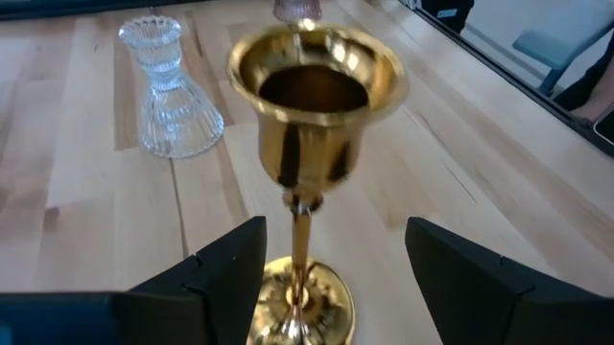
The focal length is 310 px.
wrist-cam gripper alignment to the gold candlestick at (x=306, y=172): Left 11 mm; up 26 mm.
